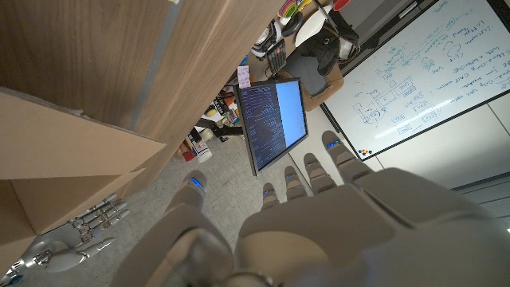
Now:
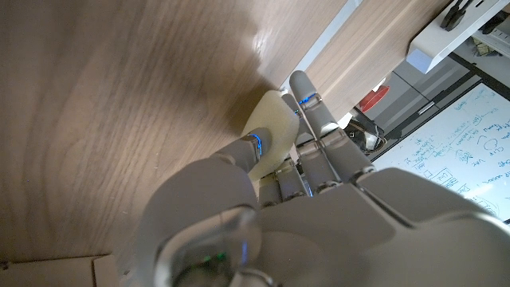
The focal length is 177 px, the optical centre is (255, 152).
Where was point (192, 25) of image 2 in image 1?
out of view
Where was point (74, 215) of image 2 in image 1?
[47, 47]
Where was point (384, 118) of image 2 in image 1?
[367, 25]
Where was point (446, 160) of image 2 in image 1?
[412, 69]
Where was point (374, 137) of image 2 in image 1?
[349, 44]
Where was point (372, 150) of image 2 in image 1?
[346, 59]
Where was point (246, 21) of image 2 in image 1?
out of view
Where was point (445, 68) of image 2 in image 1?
out of view
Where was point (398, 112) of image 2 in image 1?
[382, 17]
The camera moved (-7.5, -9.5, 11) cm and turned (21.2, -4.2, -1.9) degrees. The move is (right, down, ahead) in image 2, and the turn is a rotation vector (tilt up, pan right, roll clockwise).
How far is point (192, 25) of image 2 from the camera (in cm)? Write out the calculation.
Same point in image 1: out of view, so can't triangulate
Depth by eye ≈ 10.6 cm
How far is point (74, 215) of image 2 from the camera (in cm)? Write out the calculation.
Same point in image 1: (47, 47)
Lens distortion: small, but non-square pixels can throw off triangulation
Depth by eye ≈ 17.1 cm
